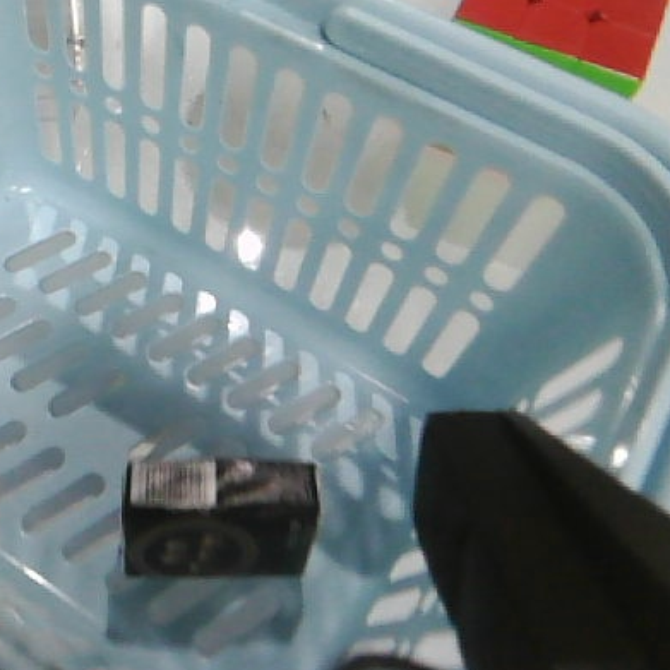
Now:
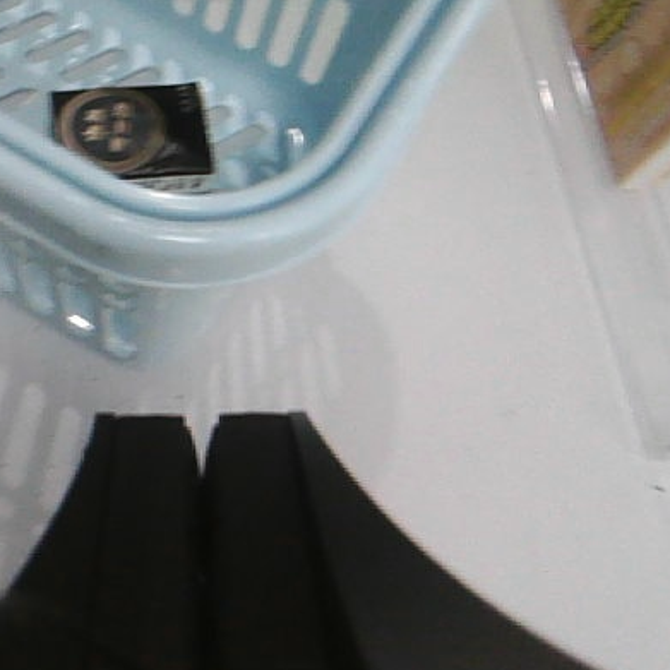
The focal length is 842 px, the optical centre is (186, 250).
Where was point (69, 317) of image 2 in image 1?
out of view
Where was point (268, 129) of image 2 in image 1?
[385, 415]
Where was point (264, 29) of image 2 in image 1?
[378, 319]
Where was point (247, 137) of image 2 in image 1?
[361, 427]
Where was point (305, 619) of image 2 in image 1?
on the gripper
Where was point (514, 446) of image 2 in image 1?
out of view
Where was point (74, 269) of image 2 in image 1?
out of view
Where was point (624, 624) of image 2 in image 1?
out of view
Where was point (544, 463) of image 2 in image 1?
out of view
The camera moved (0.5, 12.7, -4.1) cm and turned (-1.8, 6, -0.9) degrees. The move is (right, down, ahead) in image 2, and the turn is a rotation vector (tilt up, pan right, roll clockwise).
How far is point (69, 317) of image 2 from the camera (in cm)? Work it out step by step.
Match in image 1: out of view, so can't triangulate
Depth by eye ≈ 34.8 cm
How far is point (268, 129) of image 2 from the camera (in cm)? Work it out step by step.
Match in image 1: (385, 415)
Lens distortion: small
Without the rotation = (385, 415) rotated by (1.8, -6, 0.9) degrees = (291, 387)
Shift in y = 387 − 129 = 258 px
Pixels from centre = 387 − 250 = 137 px
Depth = (focal length × move down − pixels from centre × move ahead) / shift = (842 × 12.7 − 137 × (-4.1)) / 258 = (10693.4 − (-561.7)) / 258 = 11255.1 / 258 = 43.6 cm
